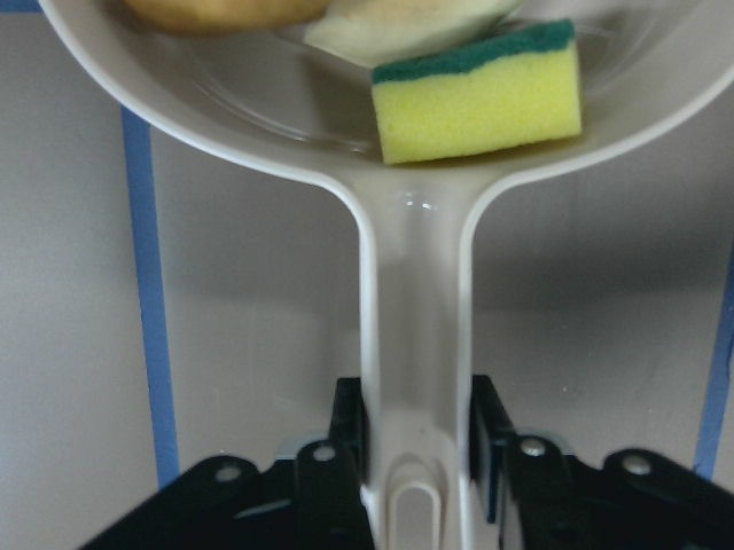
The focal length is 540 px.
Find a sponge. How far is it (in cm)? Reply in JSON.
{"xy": [498, 92], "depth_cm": 14.6}
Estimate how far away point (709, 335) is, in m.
0.224
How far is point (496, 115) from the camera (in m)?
0.147
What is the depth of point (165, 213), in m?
0.208
